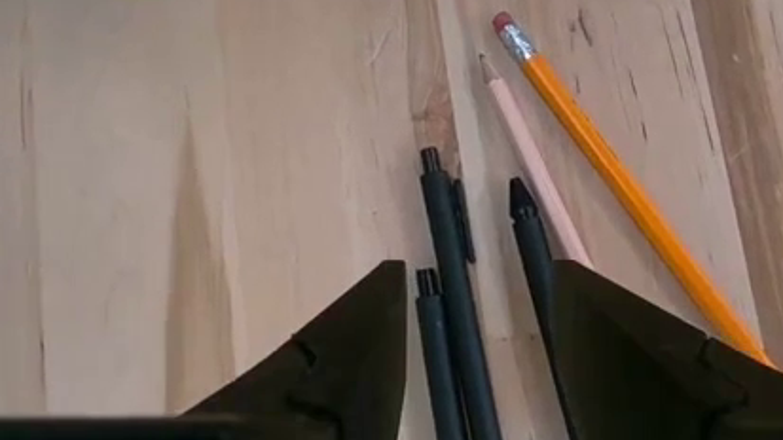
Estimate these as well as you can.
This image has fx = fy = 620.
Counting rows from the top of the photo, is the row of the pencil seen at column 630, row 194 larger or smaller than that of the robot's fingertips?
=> Smaller.
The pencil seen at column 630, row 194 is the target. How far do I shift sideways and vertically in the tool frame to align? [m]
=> Right: 0.057 metres / down: 0.022 metres.
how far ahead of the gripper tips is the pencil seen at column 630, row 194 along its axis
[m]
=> 0.097 metres.
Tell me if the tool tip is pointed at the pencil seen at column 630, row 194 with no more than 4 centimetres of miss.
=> No.
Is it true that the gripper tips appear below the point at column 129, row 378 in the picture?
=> No.
